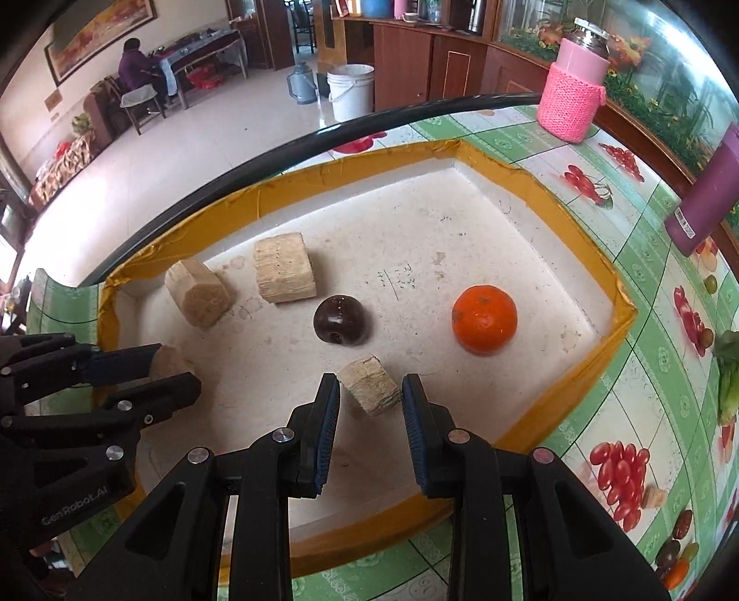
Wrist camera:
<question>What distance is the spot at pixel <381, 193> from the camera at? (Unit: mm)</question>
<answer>Roughly 199mm from the viewpoint.</answer>
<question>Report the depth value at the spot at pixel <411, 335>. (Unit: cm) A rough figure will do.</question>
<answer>Approximately 15cm.</answer>
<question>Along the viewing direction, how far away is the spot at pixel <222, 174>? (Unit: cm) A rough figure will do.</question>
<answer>I'd say 22cm.</answer>
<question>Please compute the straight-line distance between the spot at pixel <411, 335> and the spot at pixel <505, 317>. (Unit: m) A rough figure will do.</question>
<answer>~0.05m</answer>
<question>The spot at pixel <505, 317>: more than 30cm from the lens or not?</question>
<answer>no</answer>
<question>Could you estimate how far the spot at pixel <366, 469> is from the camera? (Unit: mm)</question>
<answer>121mm from the camera.</answer>
